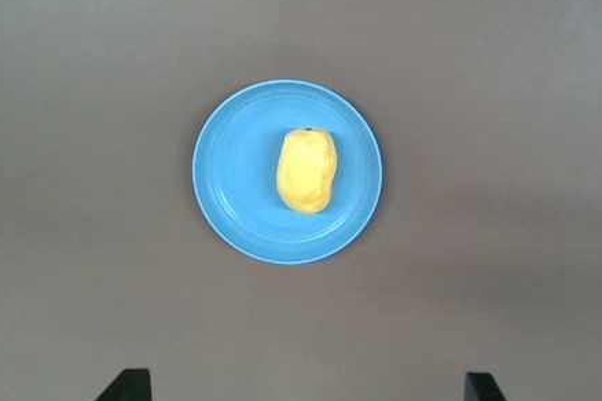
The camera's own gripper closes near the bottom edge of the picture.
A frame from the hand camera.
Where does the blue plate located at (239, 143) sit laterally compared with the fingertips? Left: 4.0 inches.
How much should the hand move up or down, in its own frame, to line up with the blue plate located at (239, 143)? Up: 2.4 inches.
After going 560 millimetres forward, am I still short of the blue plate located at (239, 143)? Nope.
